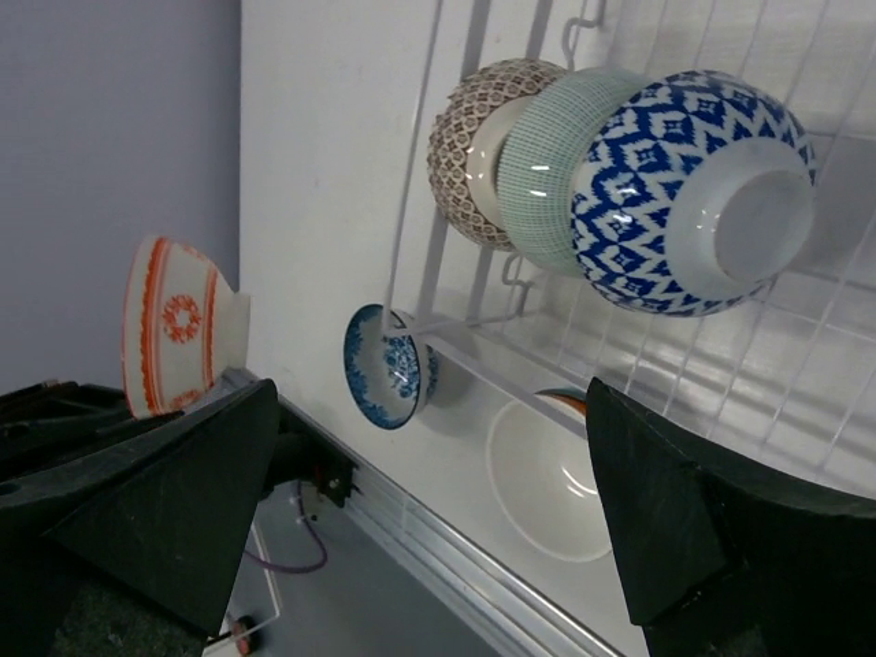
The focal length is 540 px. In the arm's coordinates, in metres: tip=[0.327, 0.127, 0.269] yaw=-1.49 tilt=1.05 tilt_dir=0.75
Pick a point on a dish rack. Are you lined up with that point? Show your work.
Dish rack: pixel (771, 375)
Where the gripper would land, going straight down: (754, 321)
Error right in the image: about 0.011 m
Error up in the image: about -0.031 m
Image right, in the arm's axes = (cos(yaw), sin(yaw)) = (cos(-1.49), sin(-1.49)) = (0.081, -0.997)
Image up, in the arm's axes = (-sin(yaw), cos(yaw)) = (0.997, 0.081)
Move = error right * image right + error up * image up = 0.011 * (0.081, -0.997) + (-0.031) * (0.997, 0.081) = (-0.030, -0.013) m
Goal = tip + move = (0.327, 0.127) + (-0.030, -0.013) = (0.297, 0.114) m
Distance to move = sqrt((-0.030)^2 + (-0.013)^2) = 0.033 m
Lined up (within 0.02 m)? 0.033 >= 0.02, so no
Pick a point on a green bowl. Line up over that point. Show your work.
Green bowl: pixel (561, 122)
Where the gripper would land, going straight down: (754, 321)
Error right in the image: about -0.045 m
Error up in the image: about 0.100 m
Image right, in the arm's axes = (cos(yaw), sin(yaw)) = (cos(-1.49), sin(-1.49)) = (0.081, -0.997)
Image up, in the arm's axes = (-sin(yaw), cos(yaw)) = (0.997, 0.081)
Move = error right * image right + error up * image up = -0.045 * (0.081, -0.997) + 0.100 * (0.997, 0.081) = (0.096, 0.053) m
Goal = tip + move = (0.327, 0.127) + (0.096, 0.053) = (0.423, 0.180) m
Distance to move = sqrt(0.096^2 + 0.053^2) = 0.110 m
Lined up to begin with (within 0.02 m)? 0.110 >= 0.02, so no
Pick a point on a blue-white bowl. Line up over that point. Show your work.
Blue-white bowl: pixel (390, 372)
Where the gripper would land, going straight down: (754, 321)
Error right in the image: about -0.335 m
Error up in the image: about -0.081 m
Image right, in the arm's axes = (cos(yaw), sin(yaw)) = (cos(-1.49), sin(-1.49)) = (0.081, -0.997)
Image up, in the arm's axes = (-sin(yaw), cos(yaw)) = (0.997, 0.081)
Move = error right * image right + error up * image up = -0.335 * (0.081, -0.997) + (-0.081) * (0.997, 0.081) = (-0.108, 0.327) m
Goal = tip + move = (0.327, 0.127) + (-0.108, 0.327) = (0.219, 0.454) m
Distance to move = sqrt((-0.108)^2 + 0.327^2) = 0.344 m
Lined up to begin with (within 0.02 m)? 0.344 >= 0.02, so no
